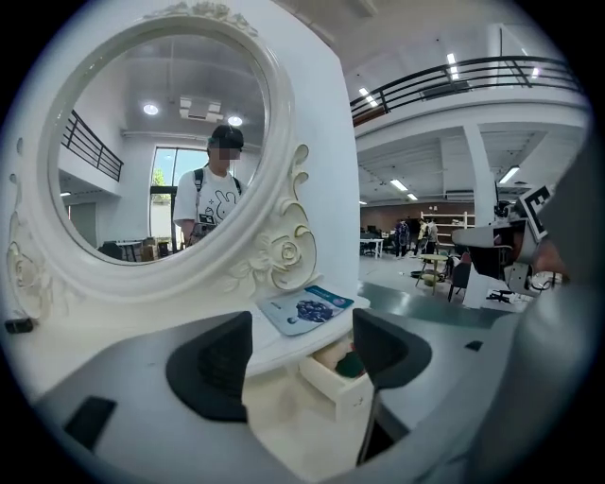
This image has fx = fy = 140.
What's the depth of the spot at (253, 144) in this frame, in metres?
~0.231 m.
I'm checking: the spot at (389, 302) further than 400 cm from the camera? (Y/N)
N.
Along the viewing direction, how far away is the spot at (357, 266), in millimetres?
~554 mm.
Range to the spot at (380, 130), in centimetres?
~187.7 cm.
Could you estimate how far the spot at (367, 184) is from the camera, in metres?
~4.170 m.
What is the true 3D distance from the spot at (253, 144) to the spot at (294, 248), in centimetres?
~21.1 cm.
